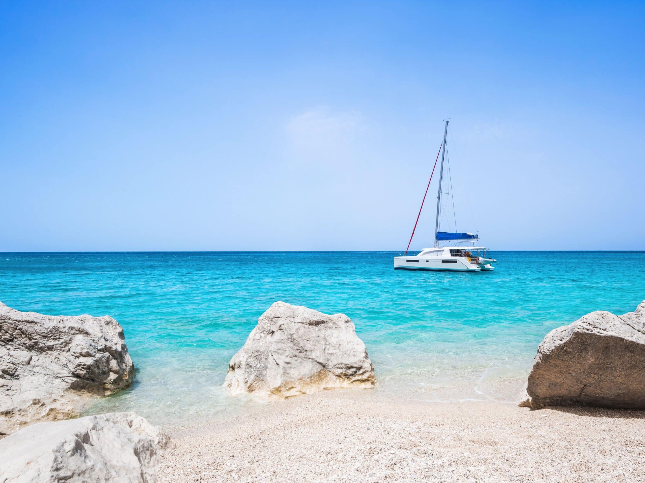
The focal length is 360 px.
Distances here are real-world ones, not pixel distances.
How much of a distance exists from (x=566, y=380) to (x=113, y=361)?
671 centimetres

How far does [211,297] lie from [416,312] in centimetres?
889

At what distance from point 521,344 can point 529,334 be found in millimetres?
1226

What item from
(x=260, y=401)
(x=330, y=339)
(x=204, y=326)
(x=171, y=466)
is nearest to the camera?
(x=171, y=466)

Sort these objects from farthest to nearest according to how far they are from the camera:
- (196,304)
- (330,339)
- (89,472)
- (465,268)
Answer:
1. (465,268)
2. (196,304)
3. (330,339)
4. (89,472)

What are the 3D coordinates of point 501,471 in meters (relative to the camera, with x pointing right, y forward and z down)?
(1.44, 2.90, 1.86)

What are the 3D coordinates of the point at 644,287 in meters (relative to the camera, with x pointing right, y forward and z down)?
(18.06, 20.35, 2.60)

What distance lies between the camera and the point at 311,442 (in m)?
3.54

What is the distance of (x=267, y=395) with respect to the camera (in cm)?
566

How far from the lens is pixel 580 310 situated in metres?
13.2

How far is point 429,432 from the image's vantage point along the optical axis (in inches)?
147

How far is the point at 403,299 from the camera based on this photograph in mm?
15657

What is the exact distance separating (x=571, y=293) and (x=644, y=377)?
16.0 metres

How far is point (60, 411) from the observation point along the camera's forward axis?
16.6ft

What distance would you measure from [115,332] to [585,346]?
753cm

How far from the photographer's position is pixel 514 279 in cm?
2628

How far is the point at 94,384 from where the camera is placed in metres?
5.65

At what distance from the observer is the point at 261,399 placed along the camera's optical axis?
5.59 meters

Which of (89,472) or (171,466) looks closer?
(89,472)

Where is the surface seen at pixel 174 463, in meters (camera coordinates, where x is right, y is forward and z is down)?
(-1.36, 3.25, 2.05)

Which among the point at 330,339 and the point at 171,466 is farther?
the point at 330,339

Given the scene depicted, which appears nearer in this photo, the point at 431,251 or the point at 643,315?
the point at 643,315

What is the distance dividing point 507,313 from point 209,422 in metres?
11.0
